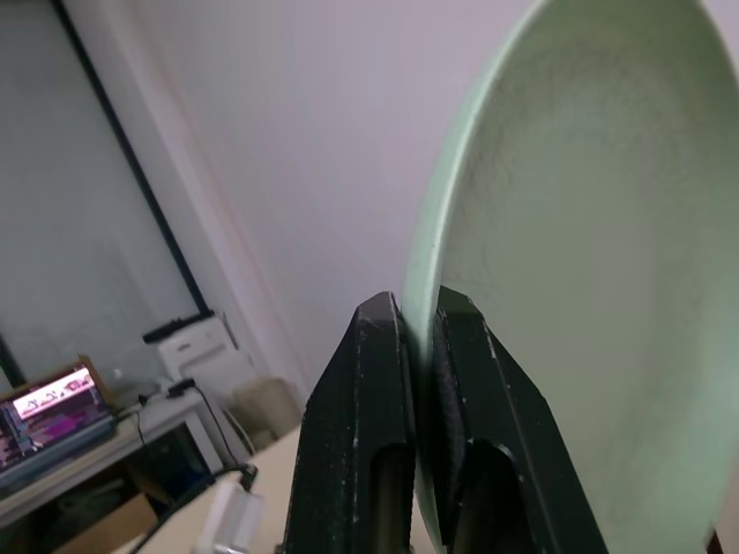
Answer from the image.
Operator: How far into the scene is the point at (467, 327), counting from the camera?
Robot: 2.9 in
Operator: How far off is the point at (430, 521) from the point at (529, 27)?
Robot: 3.9 in
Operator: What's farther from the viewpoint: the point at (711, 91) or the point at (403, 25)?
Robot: The point at (403, 25)
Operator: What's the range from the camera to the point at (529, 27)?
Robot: 3.8 in
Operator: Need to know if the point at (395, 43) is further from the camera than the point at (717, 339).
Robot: Yes
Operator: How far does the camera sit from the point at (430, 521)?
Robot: 3.0 in
